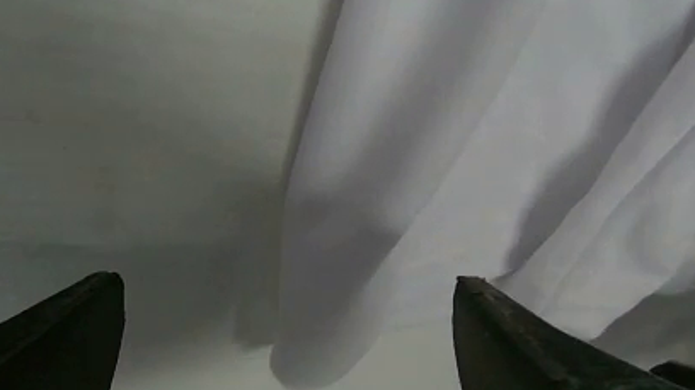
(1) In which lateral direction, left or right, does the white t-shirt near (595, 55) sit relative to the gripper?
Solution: Right.
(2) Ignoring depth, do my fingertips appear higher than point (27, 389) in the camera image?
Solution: Yes.
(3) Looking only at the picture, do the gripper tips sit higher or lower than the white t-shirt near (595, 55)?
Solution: Lower.
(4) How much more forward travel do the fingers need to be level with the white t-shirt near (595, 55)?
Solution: 6.7 cm.
